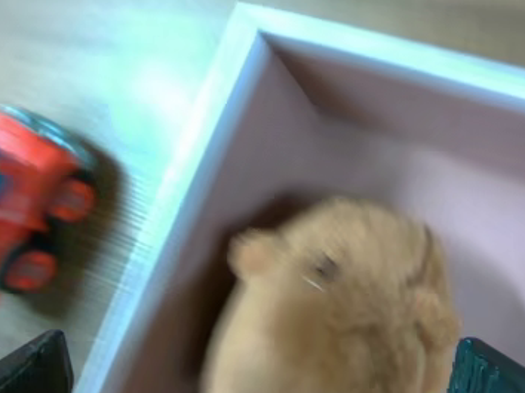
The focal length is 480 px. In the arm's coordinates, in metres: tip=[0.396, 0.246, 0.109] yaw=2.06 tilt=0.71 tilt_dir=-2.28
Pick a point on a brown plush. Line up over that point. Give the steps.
Brown plush: at (335, 338)
Going straight down, the gripper lands at: (312, 337)
Gap right in the image ≈ 0.005 m
Gap up in the image ≈ -0.001 m
Image right, in the arm's axes = (cos(yaw), sin(yaw)) = (cos(2.06), sin(2.06)) = (-0.470, 0.883)
Image up, in the arm's axes = (-sin(yaw), cos(yaw)) = (-0.883, -0.470)
Move = gap right × image right + gap up × image up = 0.005 × (-0.470, 0.883) + (-0.001) × (-0.883, -0.470) = (-0.001, 0.005) m
Goal = tip + move = (0.396, 0.246) + (-0.001, 0.005) = (0.395, 0.251) m
Length of the move = √((-0.001)² + 0.005²) = 0.005 m
Already lined up (within 0.02 m)? 0.005 < 0.02, so yes
